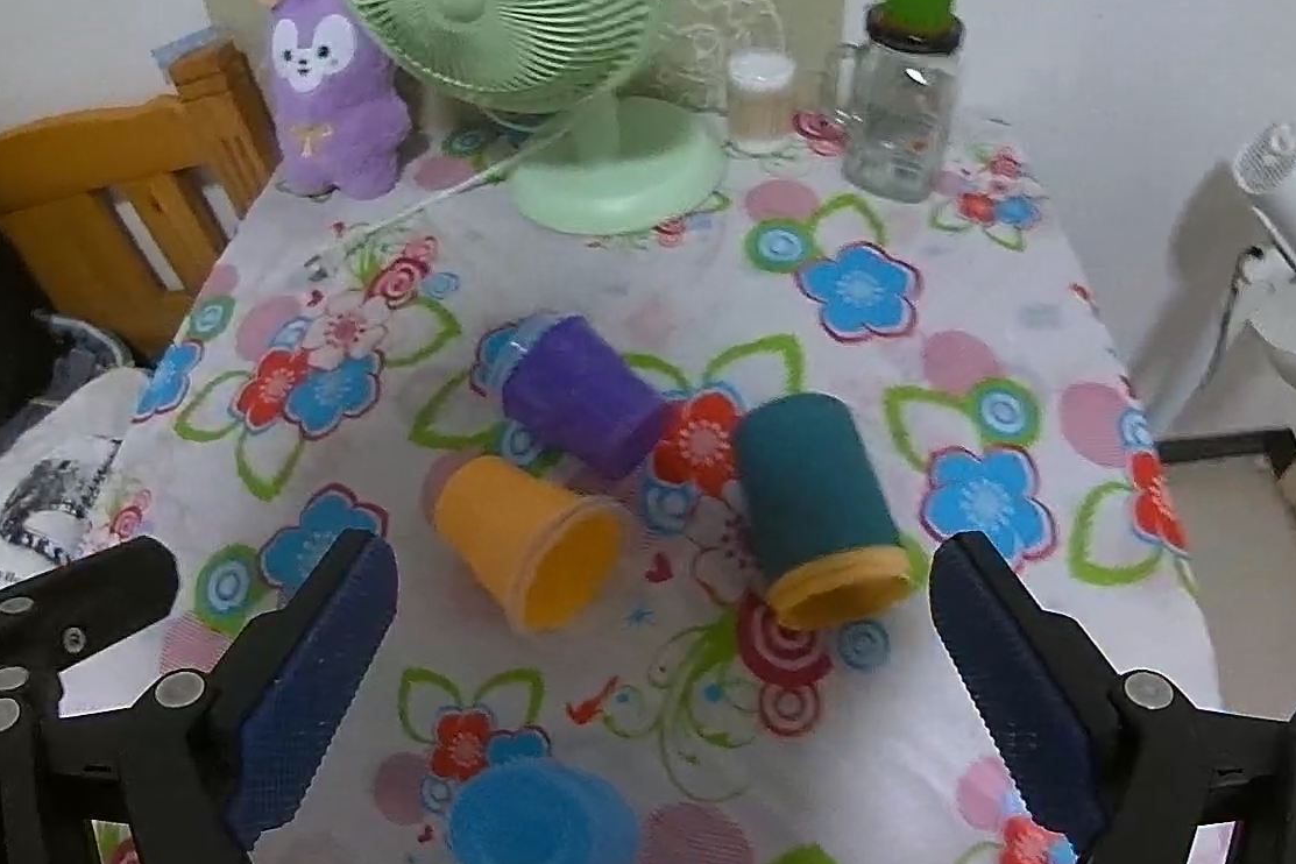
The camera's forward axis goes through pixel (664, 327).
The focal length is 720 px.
How many m is the purple plush toy from the camera along each axis? The axes are x right, y down, z forward; give signed x, y, z.
(-0.268, -0.184, 0.536)
